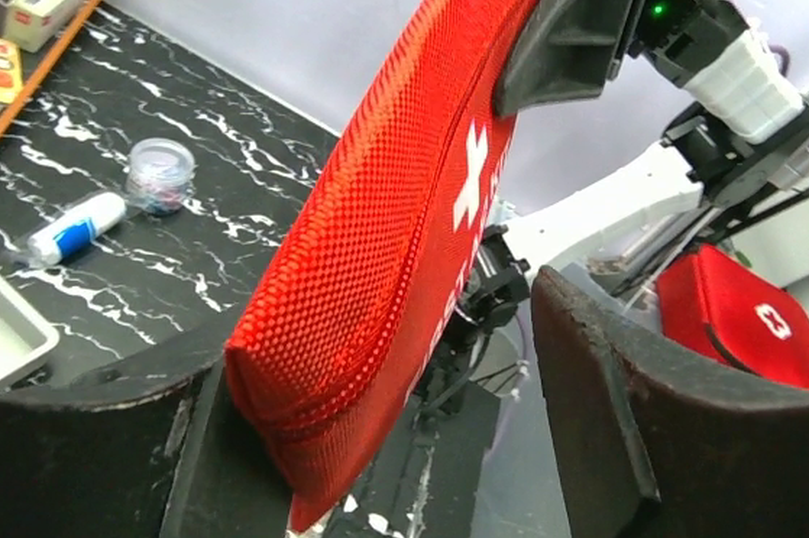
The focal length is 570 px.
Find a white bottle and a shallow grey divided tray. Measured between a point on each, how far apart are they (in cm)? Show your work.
White bottle: pixel (87, 220), depth: about 50.6 cm
Shallow grey divided tray: pixel (16, 337), depth: about 44.0 cm
Gap across the image: about 9.2 cm
Depth gap = 50.6 - 44.0 = 6.6 cm
Straight-line distance = sqrt(gap across the image^2 + depth gap^2) = sqrt(9.2^2 + 6.6^2) = 11.3 cm
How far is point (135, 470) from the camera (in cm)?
5.8
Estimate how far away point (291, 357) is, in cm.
8.4
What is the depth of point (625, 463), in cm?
7.8
